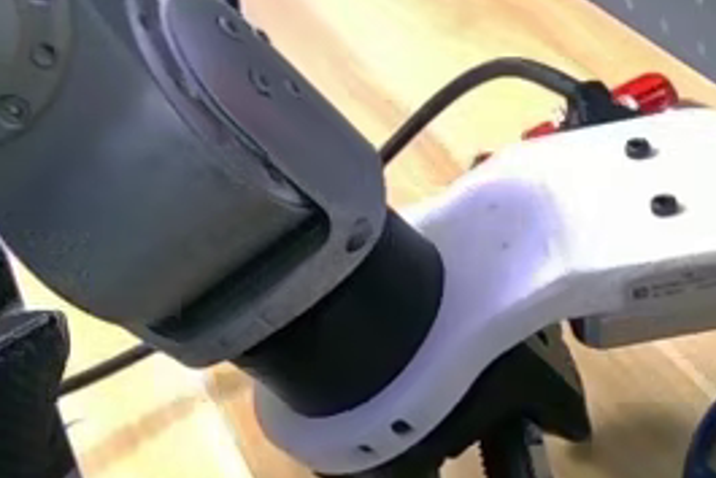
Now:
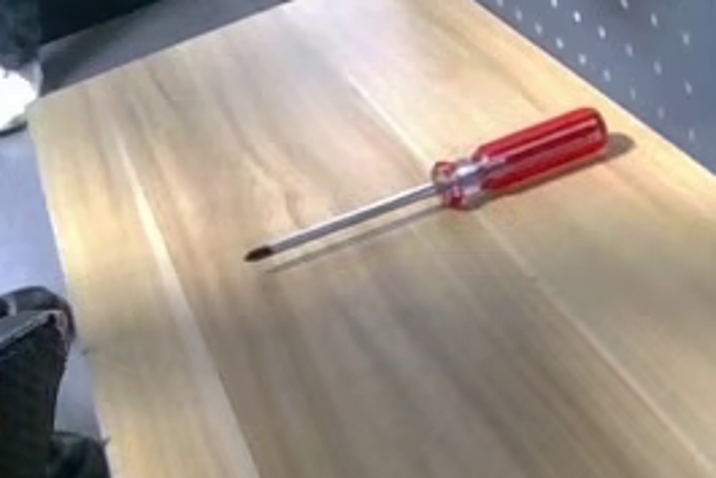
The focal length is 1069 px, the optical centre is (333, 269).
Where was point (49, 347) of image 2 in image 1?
on the gripper
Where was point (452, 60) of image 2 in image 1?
[467, 9]
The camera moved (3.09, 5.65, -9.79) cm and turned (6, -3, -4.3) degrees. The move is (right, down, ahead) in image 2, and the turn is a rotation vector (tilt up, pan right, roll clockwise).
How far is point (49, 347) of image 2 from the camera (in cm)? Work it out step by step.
In image 1: it moves with the camera, so can't triangulate
Depth by eye ≈ 10.1 cm
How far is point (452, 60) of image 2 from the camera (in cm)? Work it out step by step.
In image 1: (467, 9)
Lens distortion: small
With the camera's turn undone = (467, 9) rotated by (-6, 3, 4.3) degrees = (536, 136)
Shift in x = 536 − 452 = 84 px
Pixels from centre = 536 − 333 = 203 px
Depth = (focal length × move right − pixels from centre × move ahead) ÷ shift = (1069 × 3.09 − 203 × (-9.79)) ÷ 84 = (3303.21 − (-1987.37)) ÷ 84 = 5290.58 ÷ 84 = 63.0 cm
